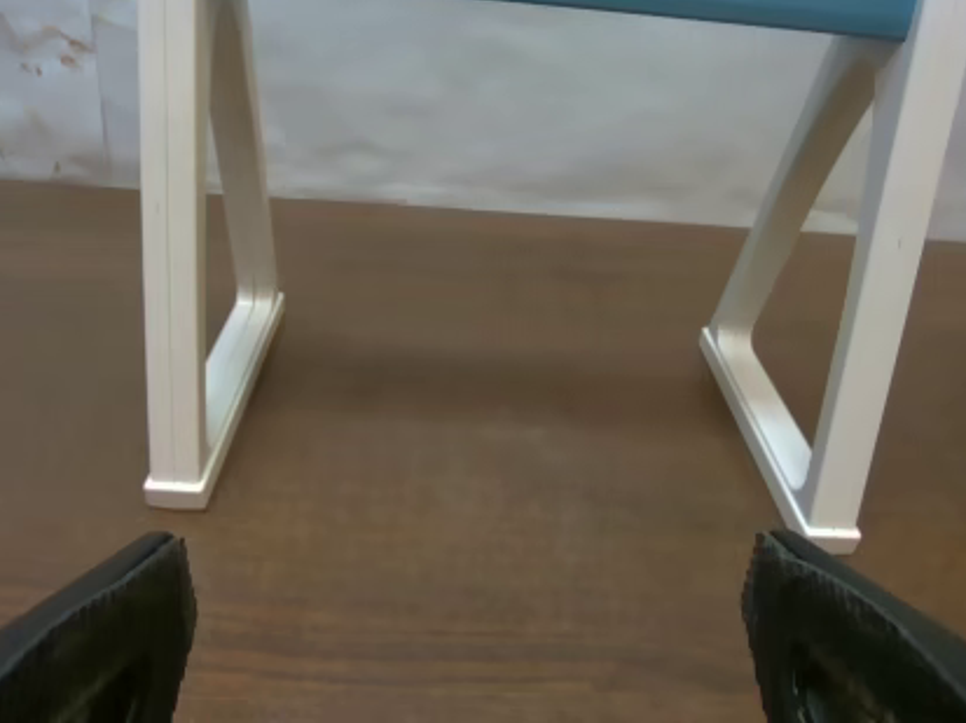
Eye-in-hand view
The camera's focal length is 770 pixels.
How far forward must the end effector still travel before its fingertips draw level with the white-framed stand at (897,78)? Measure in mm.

225mm.

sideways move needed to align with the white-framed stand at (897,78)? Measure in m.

Right by 0.158m.

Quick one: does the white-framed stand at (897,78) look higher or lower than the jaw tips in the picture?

Higher.

